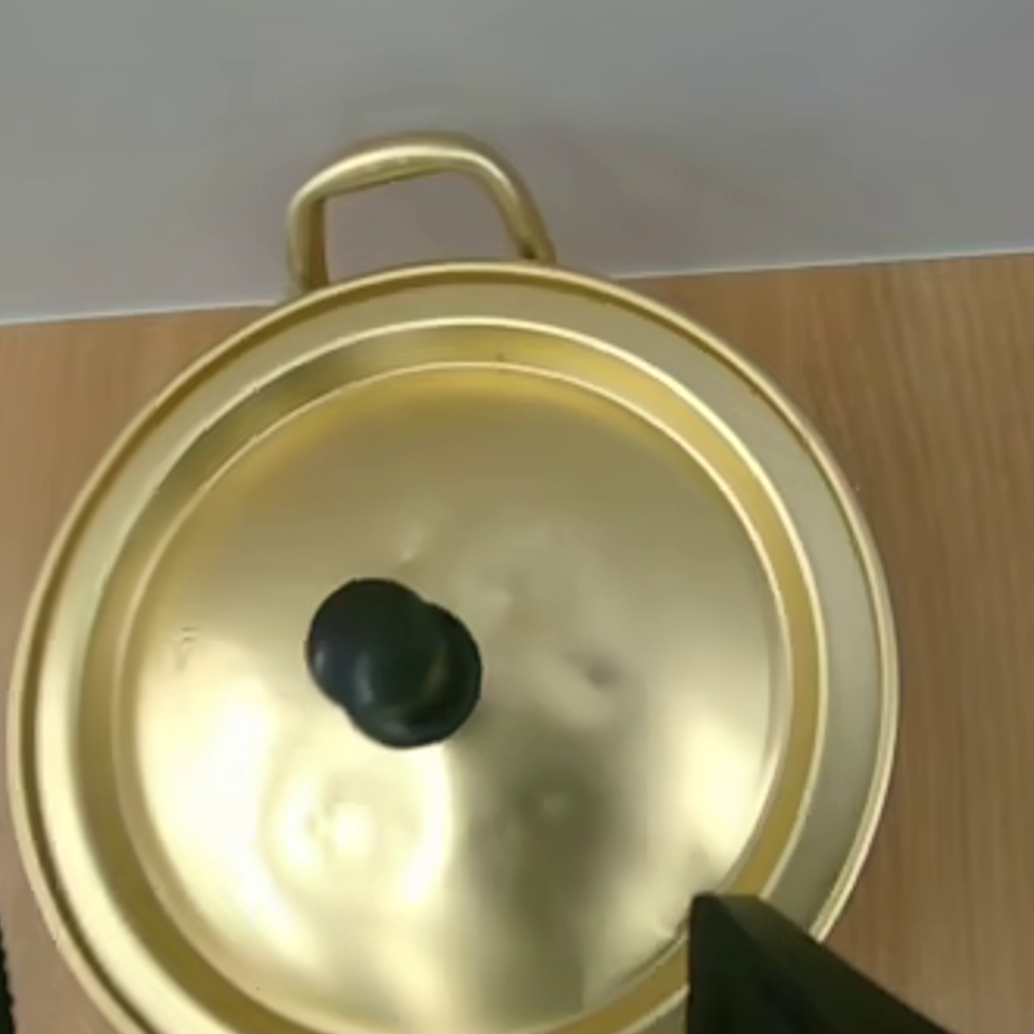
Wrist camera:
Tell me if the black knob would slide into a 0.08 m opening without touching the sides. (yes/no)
yes
